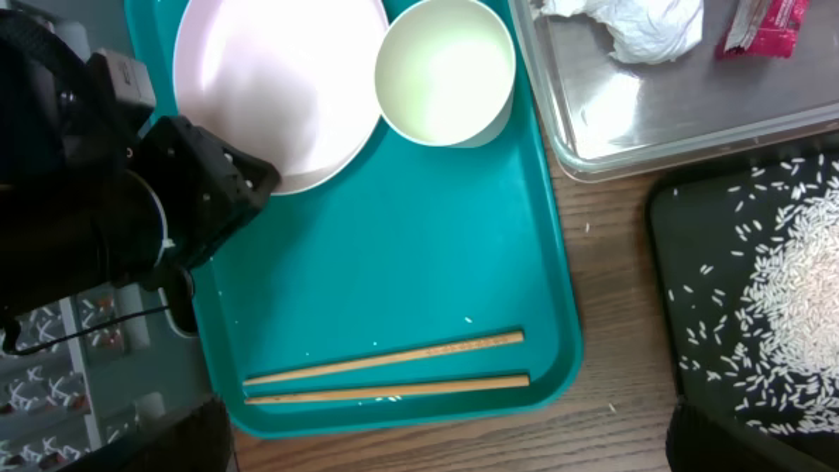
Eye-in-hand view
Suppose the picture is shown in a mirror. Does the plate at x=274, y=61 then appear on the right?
Yes.
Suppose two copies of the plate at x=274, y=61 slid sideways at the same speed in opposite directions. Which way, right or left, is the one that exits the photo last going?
Right.
